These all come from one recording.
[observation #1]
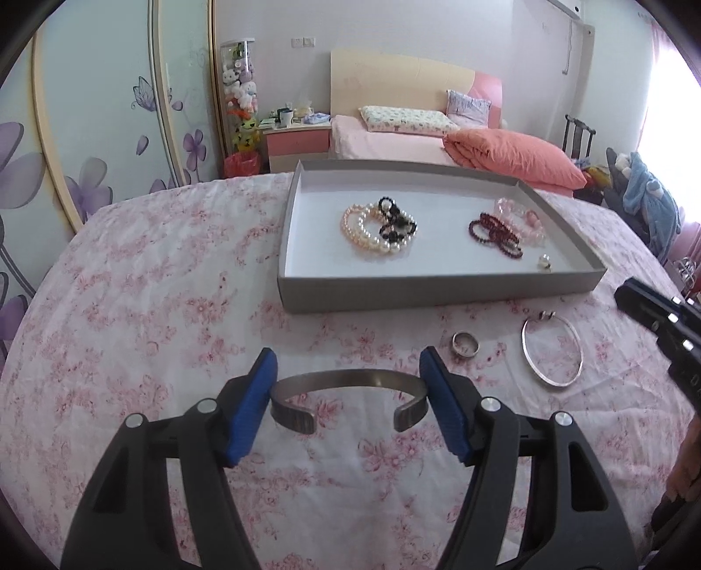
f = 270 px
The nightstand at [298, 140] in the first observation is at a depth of one hundred sixty-four centimetres.
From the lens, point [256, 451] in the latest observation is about twelve centimetres away.
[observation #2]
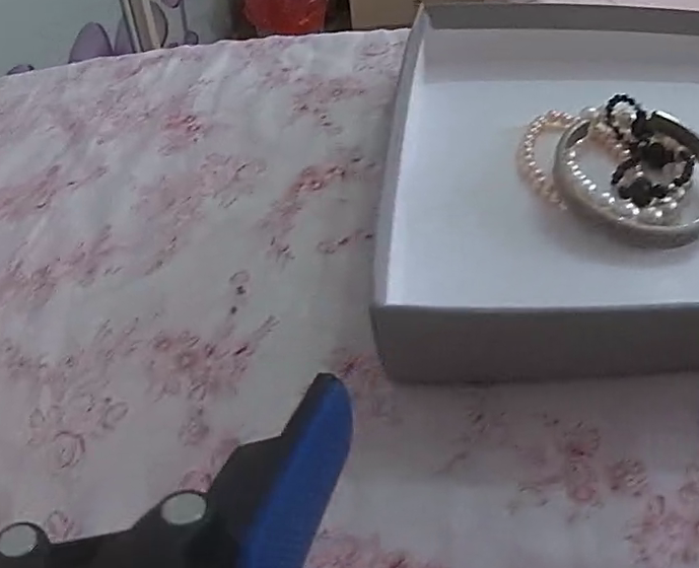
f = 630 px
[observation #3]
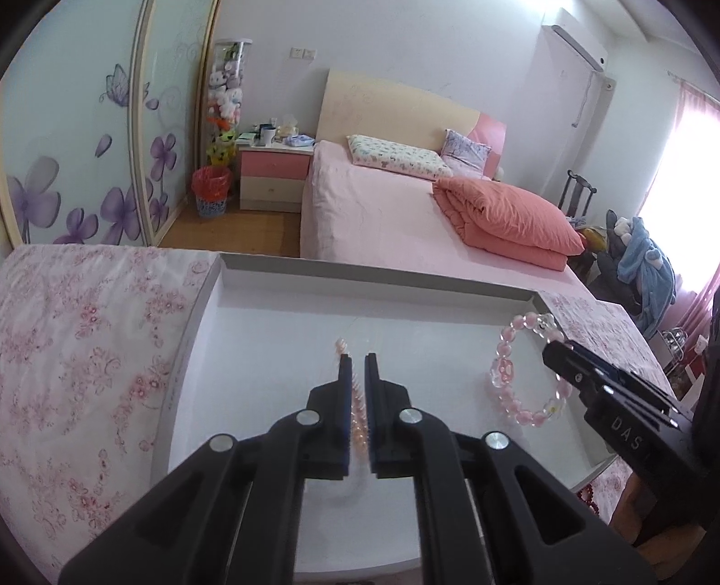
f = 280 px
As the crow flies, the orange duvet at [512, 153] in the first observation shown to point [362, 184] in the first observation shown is one hundred six centimetres.
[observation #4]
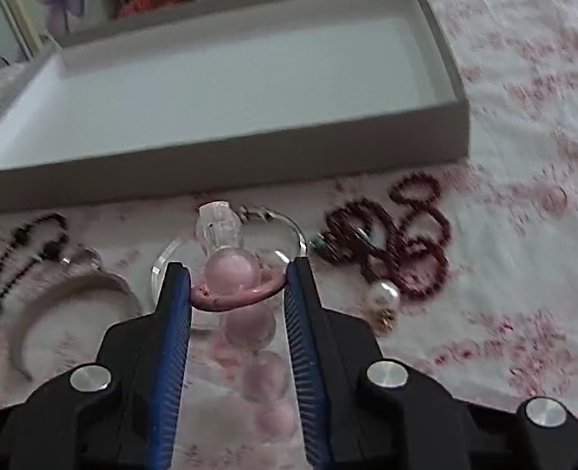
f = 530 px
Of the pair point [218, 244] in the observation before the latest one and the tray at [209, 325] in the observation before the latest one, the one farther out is point [218, 244] in the observation before the latest one.
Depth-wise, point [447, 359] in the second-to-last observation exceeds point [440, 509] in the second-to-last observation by seventeen centimetres.
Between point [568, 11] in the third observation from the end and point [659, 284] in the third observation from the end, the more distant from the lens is point [568, 11] in the third observation from the end.
